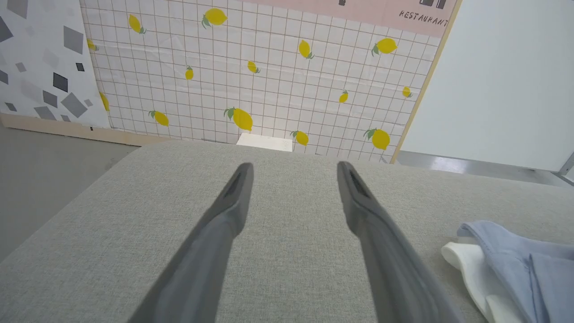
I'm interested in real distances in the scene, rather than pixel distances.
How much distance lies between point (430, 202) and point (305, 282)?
0.799 ft

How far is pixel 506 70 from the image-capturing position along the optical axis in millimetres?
936

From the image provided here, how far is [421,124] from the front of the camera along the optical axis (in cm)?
107.5

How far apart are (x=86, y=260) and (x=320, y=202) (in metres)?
0.262

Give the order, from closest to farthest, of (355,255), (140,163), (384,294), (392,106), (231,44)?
(384,294) → (355,255) → (140,163) → (231,44) → (392,106)

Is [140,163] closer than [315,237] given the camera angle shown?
No

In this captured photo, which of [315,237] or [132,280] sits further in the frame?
[315,237]

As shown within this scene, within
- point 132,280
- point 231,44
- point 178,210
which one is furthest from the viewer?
point 231,44

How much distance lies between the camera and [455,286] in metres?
0.213

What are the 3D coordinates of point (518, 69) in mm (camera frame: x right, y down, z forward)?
(1059, -379, 932)

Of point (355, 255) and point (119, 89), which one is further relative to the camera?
point (119, 89)

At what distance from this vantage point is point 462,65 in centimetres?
93.2

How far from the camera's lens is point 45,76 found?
836 mm

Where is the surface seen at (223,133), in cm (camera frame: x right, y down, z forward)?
(-27.0, -8.7, 94.6)

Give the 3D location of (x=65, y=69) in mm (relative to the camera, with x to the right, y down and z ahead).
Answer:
(-865, -328, 816)

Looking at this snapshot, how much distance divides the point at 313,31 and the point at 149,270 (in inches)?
30.88

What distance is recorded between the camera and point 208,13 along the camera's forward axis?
715 millimetres

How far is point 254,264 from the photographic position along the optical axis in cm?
21.3

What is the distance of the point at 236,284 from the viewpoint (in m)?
0.196

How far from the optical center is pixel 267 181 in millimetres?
331

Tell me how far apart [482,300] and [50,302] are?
0.388 m

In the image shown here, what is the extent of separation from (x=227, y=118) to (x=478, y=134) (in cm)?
125.4

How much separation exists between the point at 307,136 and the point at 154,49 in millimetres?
661
